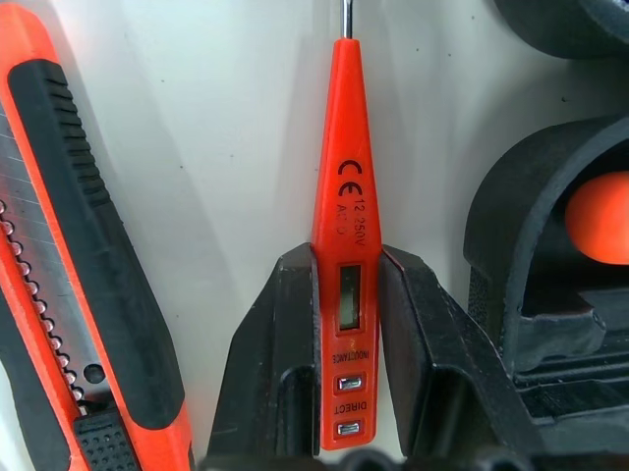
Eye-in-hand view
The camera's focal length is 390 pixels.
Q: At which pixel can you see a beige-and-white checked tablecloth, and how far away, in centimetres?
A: I'd need a view that shows the beige-and-white checked tablecloth, and this one doesn't.
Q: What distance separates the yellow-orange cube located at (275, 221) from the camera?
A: I don't see any yellow-orange cube in this image.
Q: What's nearer the camera in this picture, the surface at (240, 51) or the surface at (470, 271)?
A: The surface at (240, 51) is the nearer one.
Q: What's the distance to the tester pen located at (346, 255) from the camera position?
A: The depth is 9.1 centimetres.
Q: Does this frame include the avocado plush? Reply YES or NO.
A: NO
